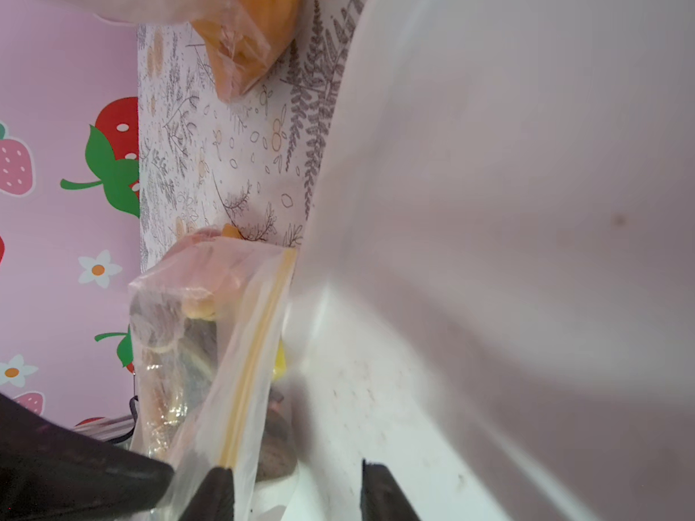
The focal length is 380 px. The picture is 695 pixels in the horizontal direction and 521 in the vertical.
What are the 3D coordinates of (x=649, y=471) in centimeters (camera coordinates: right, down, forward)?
(5.1, 3.4, 7.3)

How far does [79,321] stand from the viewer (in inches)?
22.54

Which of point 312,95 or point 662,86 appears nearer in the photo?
point 662,86

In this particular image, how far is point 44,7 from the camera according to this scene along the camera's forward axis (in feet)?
1.313

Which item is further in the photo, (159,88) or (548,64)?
(159,88)

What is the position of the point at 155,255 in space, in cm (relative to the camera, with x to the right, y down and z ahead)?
(-23.0, -0.6, 43.0)

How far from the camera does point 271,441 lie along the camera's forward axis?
163 millimetres

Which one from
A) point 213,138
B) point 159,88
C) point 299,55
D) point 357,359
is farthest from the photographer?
point 159,88

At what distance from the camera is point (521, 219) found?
0.087 metres

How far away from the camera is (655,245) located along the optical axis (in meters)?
0.071

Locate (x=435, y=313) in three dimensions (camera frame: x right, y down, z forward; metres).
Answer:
(0.023, 0.013, 0.107)

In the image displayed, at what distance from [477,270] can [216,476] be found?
2.98 inches

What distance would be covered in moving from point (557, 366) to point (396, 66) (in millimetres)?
81

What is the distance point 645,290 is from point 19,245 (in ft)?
2.137

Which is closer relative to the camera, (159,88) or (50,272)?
(159,88)

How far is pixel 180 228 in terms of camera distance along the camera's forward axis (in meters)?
0.324

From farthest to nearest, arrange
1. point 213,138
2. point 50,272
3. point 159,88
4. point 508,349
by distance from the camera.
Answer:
point 50,272, point 159,88, point 213,138, point 508,349

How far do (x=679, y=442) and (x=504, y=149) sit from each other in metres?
0.057

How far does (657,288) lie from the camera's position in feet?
0.232

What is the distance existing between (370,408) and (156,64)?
364 mm

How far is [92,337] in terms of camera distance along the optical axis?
597 mm

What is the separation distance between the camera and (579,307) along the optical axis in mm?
80

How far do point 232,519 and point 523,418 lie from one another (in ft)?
0.235
